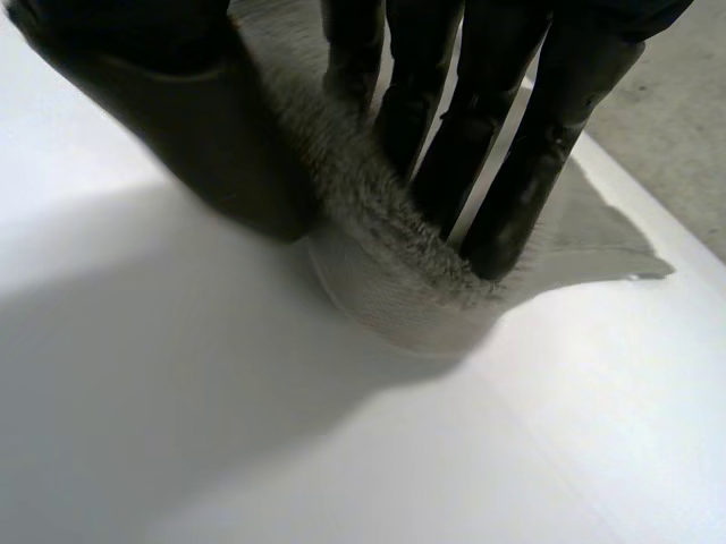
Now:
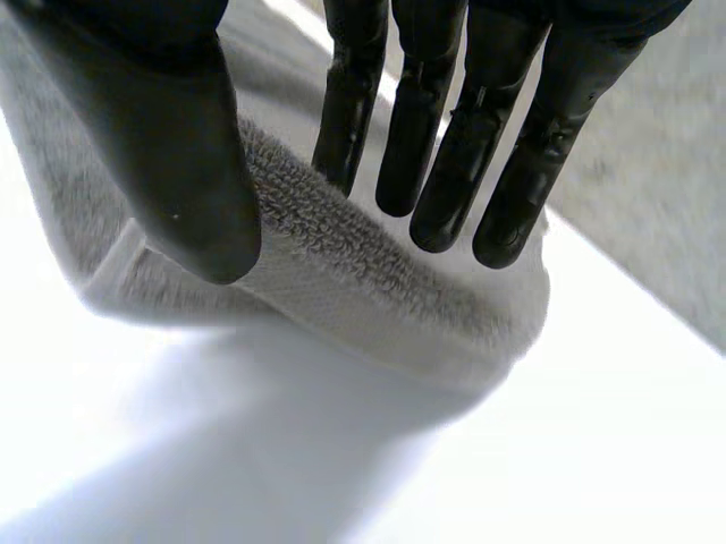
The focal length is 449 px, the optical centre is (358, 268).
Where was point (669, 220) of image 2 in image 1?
[701, 144]
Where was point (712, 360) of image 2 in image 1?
out of view
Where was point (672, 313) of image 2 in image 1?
[691, 235]
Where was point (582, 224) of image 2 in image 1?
[612, 148]
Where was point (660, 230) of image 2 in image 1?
[690, 155]
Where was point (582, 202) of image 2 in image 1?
[615, 125]
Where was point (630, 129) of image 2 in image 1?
[675, 49]
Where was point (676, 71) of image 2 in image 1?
out of view
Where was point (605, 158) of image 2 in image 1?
[644, 79]
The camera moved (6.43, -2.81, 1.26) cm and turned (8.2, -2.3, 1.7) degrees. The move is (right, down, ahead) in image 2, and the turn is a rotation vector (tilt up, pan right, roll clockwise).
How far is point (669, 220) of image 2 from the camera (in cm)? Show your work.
Same point in image 1: (701, 144)
Lens distortion: small
With the camera's turn undone = (701, 144) rotated by (-8.2, 2.3, -1.7) degrees = (716, 198)
Shift in x = 716 - 669 = 47 px
Pixels from centre = 716 - 358 = 358 px
Depth = (focal length * move right - pixels from centre * move ahead) / shift = (449 * 6.43 - 358 * 1.26) / 47 = (2887.07 - 451.08) / 47 = 2435.99 / 47 = 51.8 cm
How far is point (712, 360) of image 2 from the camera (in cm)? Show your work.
Same point in image 1: out of view, so can't triangulate
Estimated depth: about 46.7 cm
